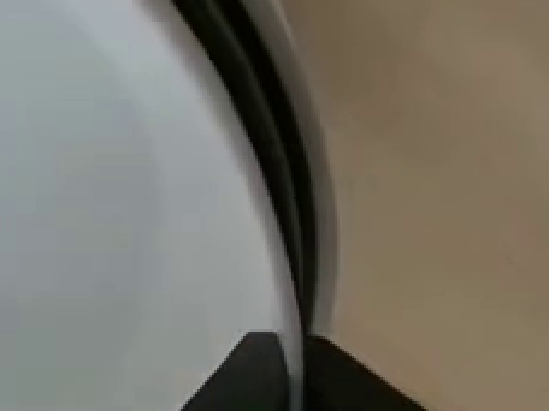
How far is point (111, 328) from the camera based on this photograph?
0.461ft

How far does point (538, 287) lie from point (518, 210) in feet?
0.087

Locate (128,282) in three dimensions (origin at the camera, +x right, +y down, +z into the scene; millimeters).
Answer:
(-26, 14, 138)

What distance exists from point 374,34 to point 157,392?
0.122 m

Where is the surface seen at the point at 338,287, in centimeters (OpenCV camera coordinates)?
(1.9, 2.6, 24.6)

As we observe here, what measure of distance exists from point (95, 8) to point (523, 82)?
13.8cm

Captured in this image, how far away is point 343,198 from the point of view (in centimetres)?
23.5

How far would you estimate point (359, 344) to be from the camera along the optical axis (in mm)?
252

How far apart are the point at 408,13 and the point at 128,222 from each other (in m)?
0.115

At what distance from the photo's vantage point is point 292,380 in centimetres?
9.2

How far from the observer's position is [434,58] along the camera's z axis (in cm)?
21.9

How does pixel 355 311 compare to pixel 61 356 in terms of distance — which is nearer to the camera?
pixel 61 356

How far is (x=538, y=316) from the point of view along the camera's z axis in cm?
24.6

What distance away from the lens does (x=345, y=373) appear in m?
0.090

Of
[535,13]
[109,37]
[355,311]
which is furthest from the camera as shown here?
[355,311]

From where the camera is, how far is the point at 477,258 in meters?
0.240

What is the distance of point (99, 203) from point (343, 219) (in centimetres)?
11.4

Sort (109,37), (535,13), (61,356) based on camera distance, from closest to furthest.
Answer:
1. (109,37)
2. (61,356)
3. (535,13)

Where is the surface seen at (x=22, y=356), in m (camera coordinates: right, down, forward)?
(-0.048, 0.029, 0.145)

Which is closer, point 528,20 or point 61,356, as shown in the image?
point 61,356

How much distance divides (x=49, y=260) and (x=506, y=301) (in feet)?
0.508

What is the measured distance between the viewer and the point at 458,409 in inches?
10.19

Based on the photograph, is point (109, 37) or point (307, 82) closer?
point (109, 37)
